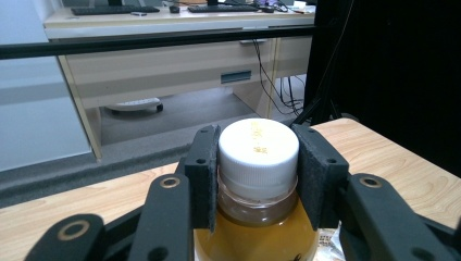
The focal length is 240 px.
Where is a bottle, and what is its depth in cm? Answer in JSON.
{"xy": [263, 231], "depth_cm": 7.8}
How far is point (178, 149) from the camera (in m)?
1.488
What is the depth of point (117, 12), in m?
1.282
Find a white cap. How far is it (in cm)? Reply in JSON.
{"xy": [258, 141], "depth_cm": 8.6}
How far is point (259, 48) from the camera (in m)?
1.480
